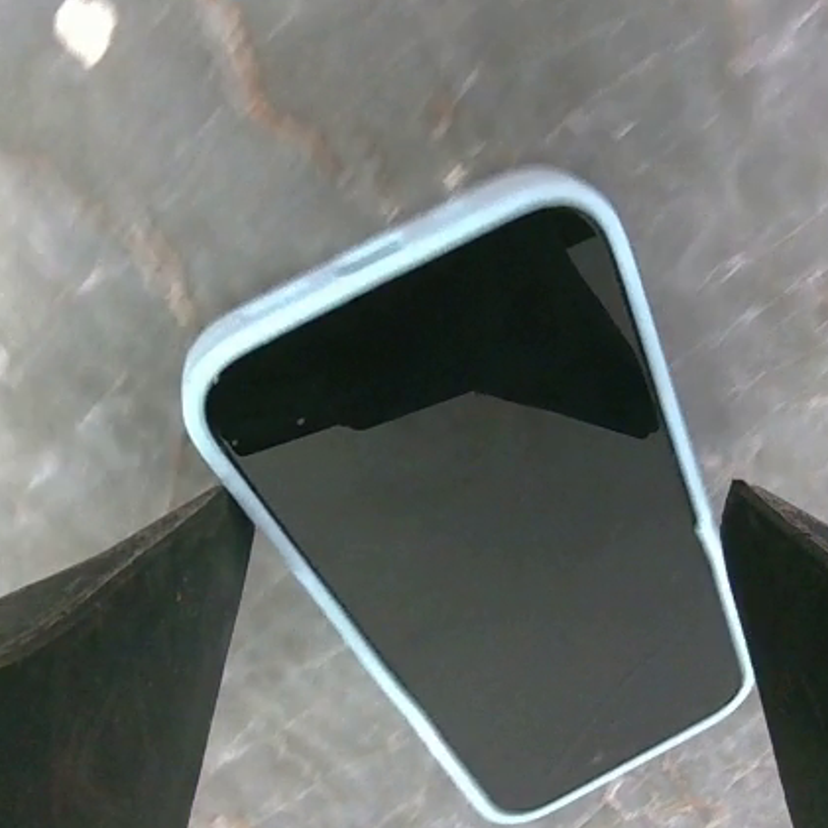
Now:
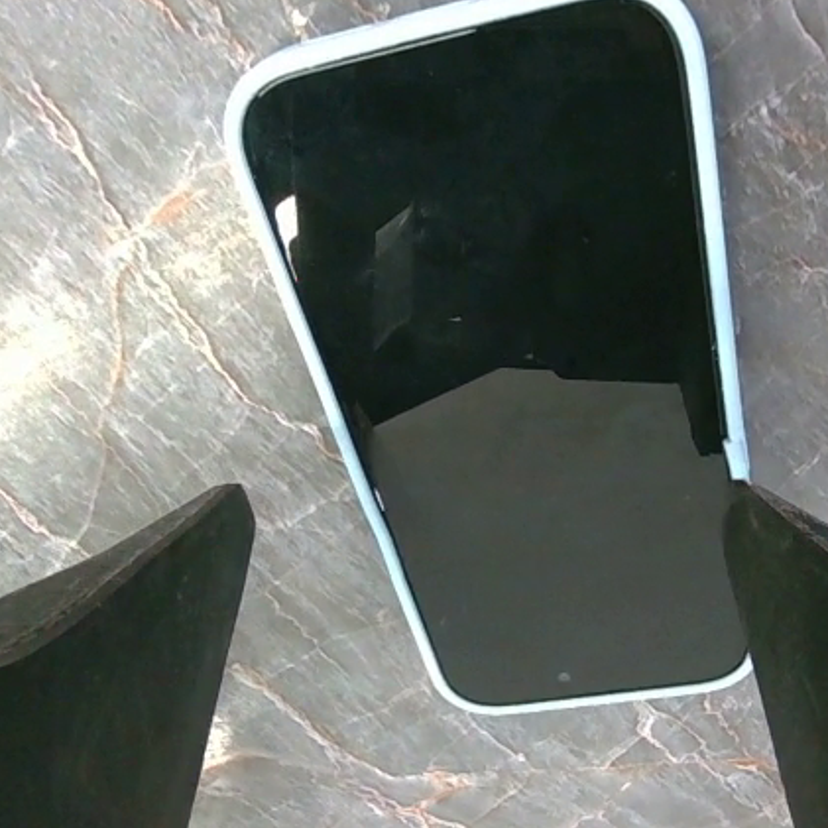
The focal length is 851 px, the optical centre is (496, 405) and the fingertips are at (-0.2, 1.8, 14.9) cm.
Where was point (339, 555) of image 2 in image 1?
[364, 686]
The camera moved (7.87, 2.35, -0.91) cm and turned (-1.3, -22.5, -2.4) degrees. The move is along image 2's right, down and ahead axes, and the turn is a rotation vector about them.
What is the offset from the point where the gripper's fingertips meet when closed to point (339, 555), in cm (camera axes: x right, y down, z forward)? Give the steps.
Match in image 1: (364, 686)
Lens distortion: small
With the camera's turn undone = (364, 686) rotated by (1.3, 22.5, 2.4) degrees = (691, 670)
Parallax in x = 691 − 339 = 352 px
Pixels from centre = 691 − 496 = 195 px
Depth = (focal length × move right − pixels from centre × move ahead) / parallax = (851 × 7.87 − 195 × (-0.91)) / 352 = (6697.37 − (-177.45)) / 352 = 6874.82 / 352 = 19.5 cm
Right of the camera = (x − centre x) × depth / focal length = (339 − 496) × 19.5 / 851 = -3.6 cm
Down from the camera = (y − centre y) × depth / focal length = (555 − 405) × 19.5 / 851 = 3.4 cm
Offset = (right, down, depth) − fingertips = (-3.6, 3.4, 19.5) − (-0.2, 1.8, 14.9) = (-3.4, 1.6, 4.6) cm
Between the fingers? no
